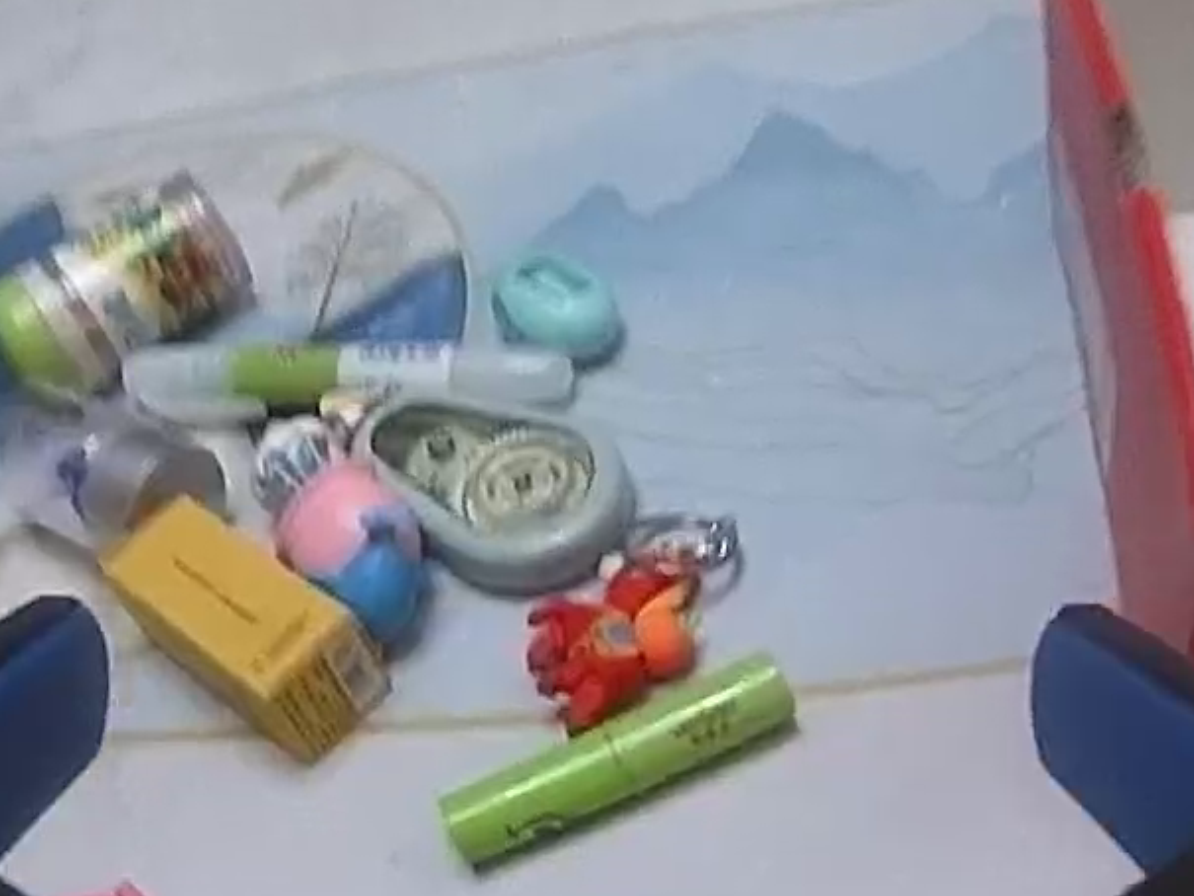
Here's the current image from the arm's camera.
> Project the centers of the pink-blue ball and the red toy onto the image's horizontal axis. Which end of the resulting interval, right or left, comes from the pink-blue ball?
A: left
B: right
A
> If the image were flipped top-to-bottom, would the green-capped bottle at (x=121, y=287) lie to the left or right of the red toy?
A: right
B: left
B
> Numbering them 1 and 2 from the right in this photo, which gets number 1, the pink-blue ball or the green-capped bottle at (x=121, y=287)?
A: the green-capped bottle
B: the pink-blue ball
B
